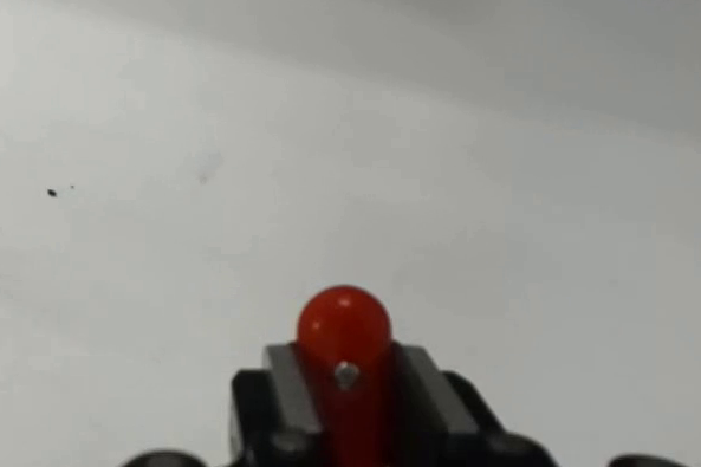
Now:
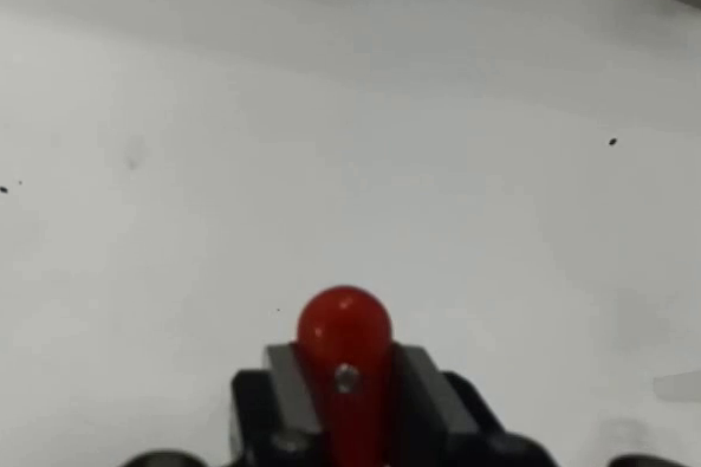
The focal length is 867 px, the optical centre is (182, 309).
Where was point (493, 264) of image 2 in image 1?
[662, 332]
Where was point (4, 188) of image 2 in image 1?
[53, 191]
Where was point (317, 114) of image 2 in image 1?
[439, 139]
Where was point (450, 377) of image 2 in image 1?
on the gripper
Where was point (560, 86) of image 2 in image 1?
out of view
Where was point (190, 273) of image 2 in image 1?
[264, 305]
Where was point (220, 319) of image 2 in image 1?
hidden
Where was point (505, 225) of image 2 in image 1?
[679, 286]
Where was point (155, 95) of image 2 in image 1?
[247, 106]
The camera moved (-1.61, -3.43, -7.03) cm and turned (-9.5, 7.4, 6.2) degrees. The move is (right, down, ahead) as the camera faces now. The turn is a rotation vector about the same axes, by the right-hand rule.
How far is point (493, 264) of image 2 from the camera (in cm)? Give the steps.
Same point in image 1: (662, 332)
Lens distortion: small
With the camera's turn undone = (662, 332) rotated by (9.5, -7.4, -6.2) degrees = (522, 146)
Disparity in y = 146 - 264 = -118 px
Pixels from centre = 146 - 309 = -163 px
Depth = (focal length · move down - pixels from centre · move ahead) / disparity = (867 · (-3.43) - (-163) · (-7.03)) / (-118) = (-2973.81 - 1145.89) / (-118) = -4119.7 / (-118) = 34.9 cm
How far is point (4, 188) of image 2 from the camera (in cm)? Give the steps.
Same point in image 1: (53, 191)
Lens distortion: small
With the camera's turn undone = (53, 191) rotated by (9.5, -7.4, -6.2) degrees = (-93, 56)
Disparity in y = 56 - 188 = -132 px
Pixels from centre = 56 - 309 = -253 px
Depth = (focal length · move down - pixels from centre · move ahead) / disparity = (867 · (-3.43) - (-253) · (-7.03)) / (-132) = (-2973.81 - 1778.59) / (-132) = -4752.4 / (-132) = 36.0 cm
